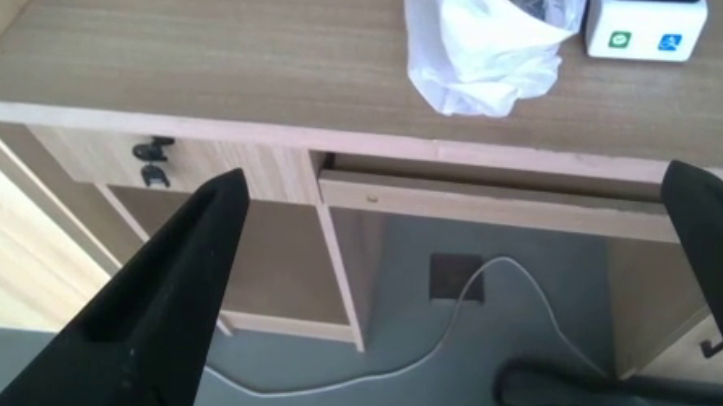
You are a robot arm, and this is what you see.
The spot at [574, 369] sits 40 inches from the camera.
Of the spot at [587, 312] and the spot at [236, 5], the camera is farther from the spot at [587, 312].
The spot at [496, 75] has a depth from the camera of 16 inches.
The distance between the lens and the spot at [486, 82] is 16 inches.
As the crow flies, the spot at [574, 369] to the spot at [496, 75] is 31 inches.
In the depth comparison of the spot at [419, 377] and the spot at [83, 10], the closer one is the spot at [83, 10].
